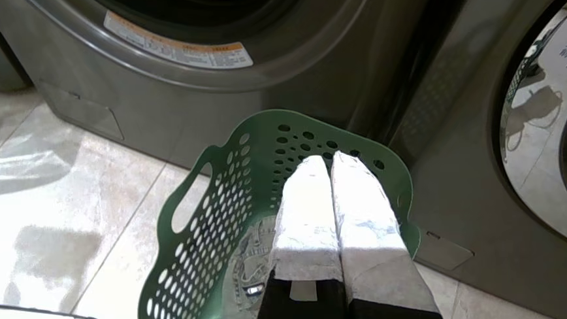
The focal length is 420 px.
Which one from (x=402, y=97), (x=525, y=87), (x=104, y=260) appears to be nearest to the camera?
(x=525, y=87)

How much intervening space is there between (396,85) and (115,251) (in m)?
0.619

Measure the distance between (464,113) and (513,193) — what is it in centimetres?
15.4

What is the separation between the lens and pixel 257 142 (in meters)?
0.704

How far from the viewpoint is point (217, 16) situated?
0.651 metres

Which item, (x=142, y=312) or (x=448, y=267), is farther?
(x=448, y=267)

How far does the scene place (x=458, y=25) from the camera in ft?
1.492

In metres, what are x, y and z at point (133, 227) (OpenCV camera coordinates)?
(-0.307, 0.140, 0.868)

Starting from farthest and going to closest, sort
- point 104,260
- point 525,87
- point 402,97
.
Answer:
point 104,260, point 402,97, point 525,87

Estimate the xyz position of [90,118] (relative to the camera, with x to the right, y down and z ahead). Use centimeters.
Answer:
(-40.5, -8.5, 90.4)

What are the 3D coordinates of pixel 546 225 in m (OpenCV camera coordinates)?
(0.375, 0.093, 0.584)

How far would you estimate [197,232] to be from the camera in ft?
1.986

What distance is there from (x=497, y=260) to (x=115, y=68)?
74.0cm

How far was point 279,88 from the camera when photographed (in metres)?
0.632

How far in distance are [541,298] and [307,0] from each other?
703mm

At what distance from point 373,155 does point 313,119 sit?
110 millimetres

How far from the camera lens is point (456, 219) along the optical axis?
0.687m

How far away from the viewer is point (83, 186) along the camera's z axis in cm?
90.8

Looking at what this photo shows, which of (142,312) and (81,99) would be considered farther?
(81,99)

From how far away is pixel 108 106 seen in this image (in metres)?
0.834

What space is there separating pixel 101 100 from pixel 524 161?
2.381 ft

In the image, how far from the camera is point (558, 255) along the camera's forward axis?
65.3cm
